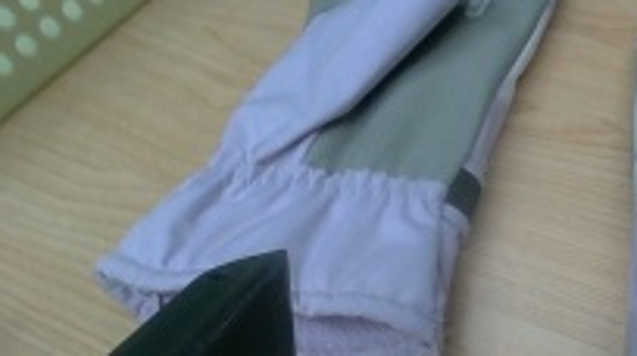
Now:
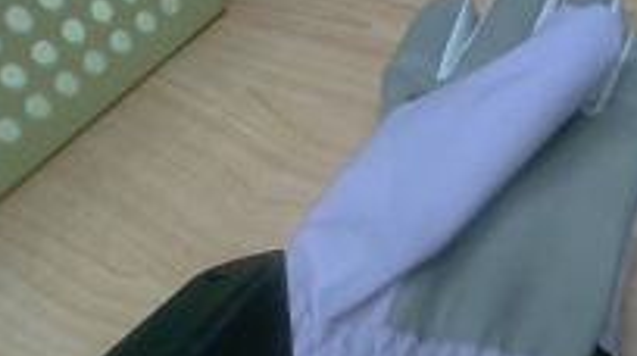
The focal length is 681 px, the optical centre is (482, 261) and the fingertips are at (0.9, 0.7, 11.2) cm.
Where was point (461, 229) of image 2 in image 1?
[363, 96]
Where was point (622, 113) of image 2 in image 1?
[497, 13]
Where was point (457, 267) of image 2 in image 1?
[361, 125]
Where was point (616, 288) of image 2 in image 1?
[481, 131]
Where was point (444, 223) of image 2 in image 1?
[348, 90]
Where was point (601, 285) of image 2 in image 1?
[468, 128]
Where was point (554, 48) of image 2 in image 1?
out of view
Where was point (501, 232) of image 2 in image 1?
[396, 101]
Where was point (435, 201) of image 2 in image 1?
[341, 76]
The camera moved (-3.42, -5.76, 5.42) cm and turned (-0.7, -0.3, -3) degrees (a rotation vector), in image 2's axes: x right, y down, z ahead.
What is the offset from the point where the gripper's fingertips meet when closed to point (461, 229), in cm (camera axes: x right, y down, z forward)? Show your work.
In image 1: (363, 96)
Lens distortion: small
Without the rotation = (363, 96) rotated by (0.7, 0.3, 3) degrees = (375, 81)
Shift in y = 81 - 229 = -148 px
Pixels from centre = 81 - 261 = -180 px
Depth = (focal length * move down - pixels from centre * move ahead) / shift = (681 * (-5.76) - (-180) * 5.42) / (-148) = (-3922.56 - (-975.6)) / (-148) = -2946.96 / (-148) = 19.9 cm
Right of the camera = (x - centre x) * depth / focal length = (461 - 482) * 19.9 / 681 = -0.6 cm
Down from the camera = (y - centre y) * depth / focal length = (229 - 261) * 19.9 / 681 = -0.9 cm
Offset = (right, down, depth) - fingertips = (-0.6, -0.9, 19.9) - (0.9, 0.7, 11.2) = (-1.5, -1.6, 8.7) cm
Between the fingers? no
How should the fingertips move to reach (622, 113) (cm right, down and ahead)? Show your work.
In image 1: (497, 13)
Lens distortion: small
Without the rotation = (497, 13) rotated by (0.7, 0.3, 3) degrees = (514, 5)
Shift in x = 514 - 622 = -108 px
Pixels from centre = 514 - 482 = 32 px
Depth = (focal length * move right - pixels from centre * move ahead) / shift = (681 * (-3.42) - 32 * 5.42) / (-108) = (-2329.02 - 173.44) / (-108) = -2502.46 / (-108) = 23.2 cm
Right of the camera = (x - centre x) * depth / focal length = (622 - 482) * 23.2 / 681 = 4.8 cm
Down from the camera = (y - centre y) * depth / focal length = (113 - 261) * 23.2 / 681 = -5.0 cm
Offset = (right, down, depth) - fingertips = (4.8, -5.0, 23.2) - (0.9, 0.7, 11.2) = (3.9, -5.7, 12.0) cm
Between the fingers? no
